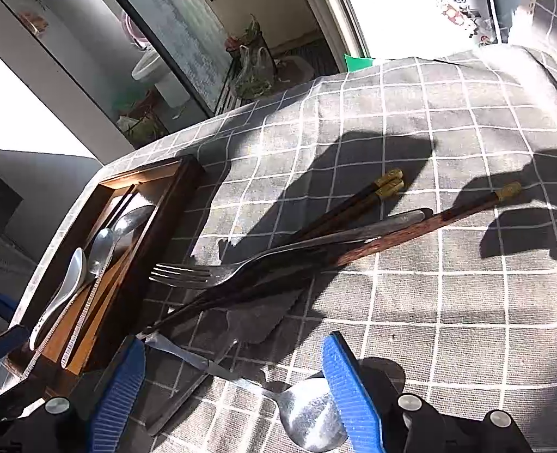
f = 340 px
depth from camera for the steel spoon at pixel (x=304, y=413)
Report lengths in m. approximately 0.157m
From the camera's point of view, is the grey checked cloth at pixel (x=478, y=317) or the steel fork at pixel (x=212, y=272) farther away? the steel fork
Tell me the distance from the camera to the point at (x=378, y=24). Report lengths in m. approximately 0.665m
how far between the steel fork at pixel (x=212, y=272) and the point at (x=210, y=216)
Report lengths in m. approximately 0.066m
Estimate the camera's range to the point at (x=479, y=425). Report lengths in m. approximately 0.067m
